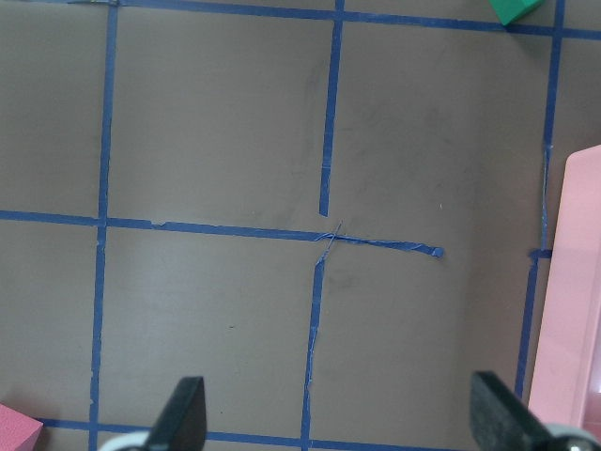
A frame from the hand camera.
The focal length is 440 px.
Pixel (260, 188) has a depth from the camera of 47 centimetres.
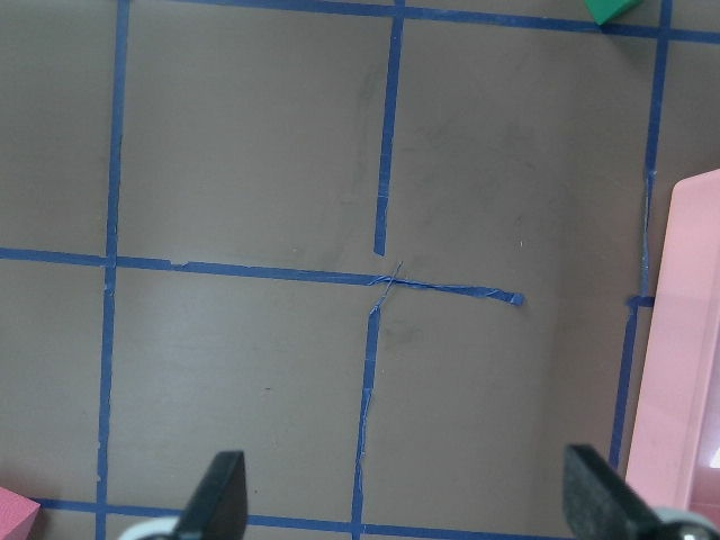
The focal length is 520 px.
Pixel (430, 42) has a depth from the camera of 45 centimetres.
